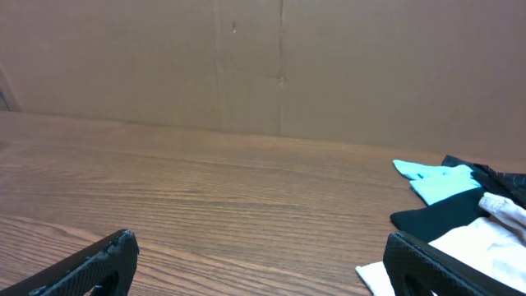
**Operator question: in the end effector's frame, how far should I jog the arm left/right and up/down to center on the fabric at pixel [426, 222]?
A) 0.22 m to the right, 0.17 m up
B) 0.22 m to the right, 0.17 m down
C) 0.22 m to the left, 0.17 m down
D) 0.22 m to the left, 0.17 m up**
B) 0.22 m to the right, 0.17 m down

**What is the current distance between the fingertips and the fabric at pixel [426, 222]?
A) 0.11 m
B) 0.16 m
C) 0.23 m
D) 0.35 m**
D) 0.35 m

